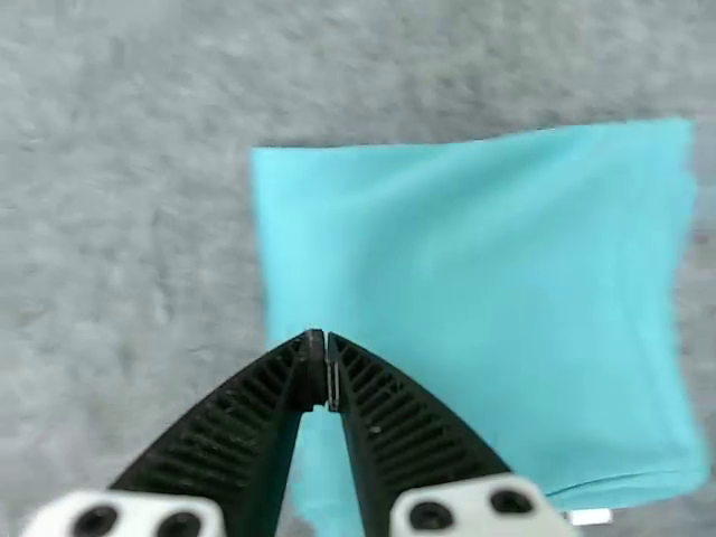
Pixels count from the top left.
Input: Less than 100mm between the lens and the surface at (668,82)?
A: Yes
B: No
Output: B
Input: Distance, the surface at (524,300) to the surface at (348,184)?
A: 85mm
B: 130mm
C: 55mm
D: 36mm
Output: A
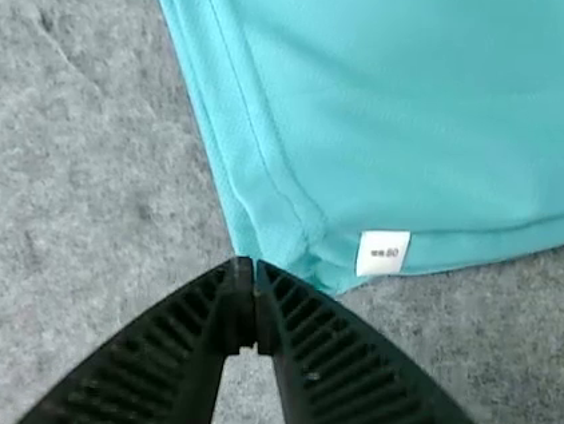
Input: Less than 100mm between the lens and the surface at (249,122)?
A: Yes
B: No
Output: B
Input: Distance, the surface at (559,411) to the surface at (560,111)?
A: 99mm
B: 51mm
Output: A
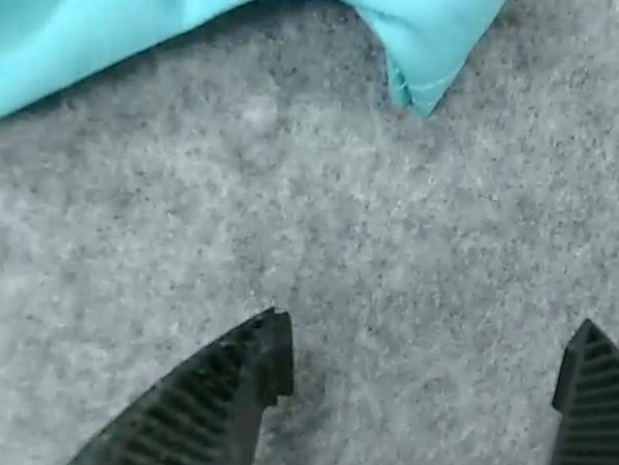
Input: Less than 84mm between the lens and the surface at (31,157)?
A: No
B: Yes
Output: A
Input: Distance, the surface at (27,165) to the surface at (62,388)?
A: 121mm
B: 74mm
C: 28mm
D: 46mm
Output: D
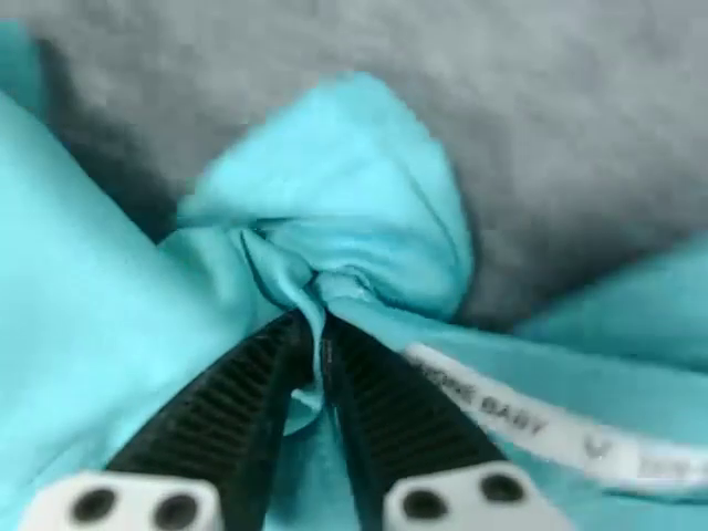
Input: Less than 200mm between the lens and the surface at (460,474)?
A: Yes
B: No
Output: A
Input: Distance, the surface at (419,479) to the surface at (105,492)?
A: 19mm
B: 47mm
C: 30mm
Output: B
